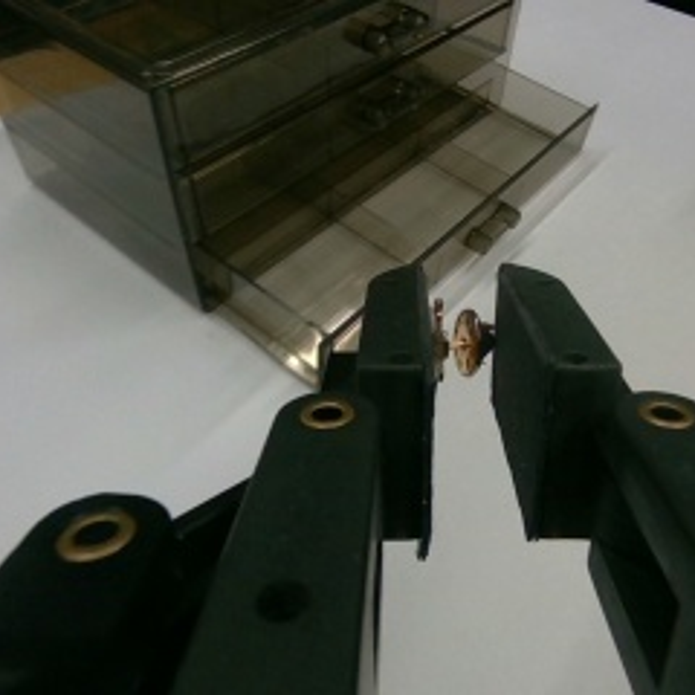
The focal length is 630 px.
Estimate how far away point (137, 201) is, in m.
0.25
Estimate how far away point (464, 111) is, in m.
0.36
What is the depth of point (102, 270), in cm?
28.5
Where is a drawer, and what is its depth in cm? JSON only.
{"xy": [418, 180], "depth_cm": 33.9}
